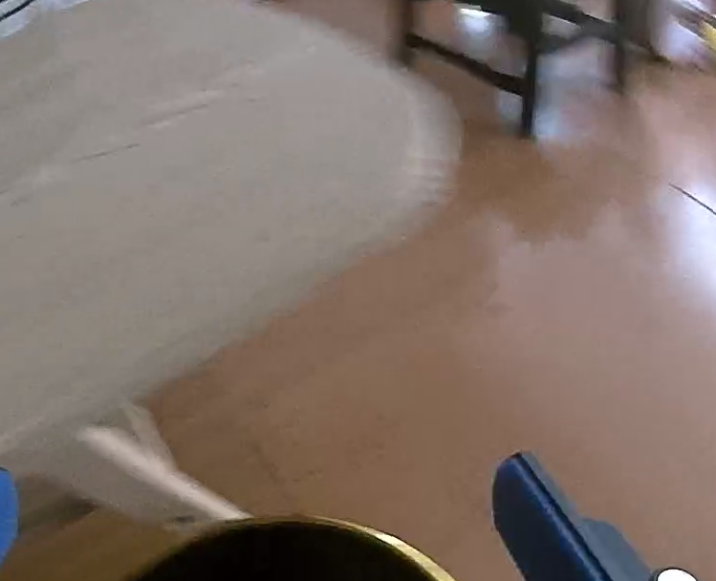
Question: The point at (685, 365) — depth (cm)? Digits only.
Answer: 71.8

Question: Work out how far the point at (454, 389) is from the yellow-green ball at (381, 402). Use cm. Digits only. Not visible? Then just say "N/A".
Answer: N/A

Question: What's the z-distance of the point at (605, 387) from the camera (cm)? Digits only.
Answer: 71.2

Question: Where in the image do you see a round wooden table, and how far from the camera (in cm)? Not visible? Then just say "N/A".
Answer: (112, 212), 24.7 cm

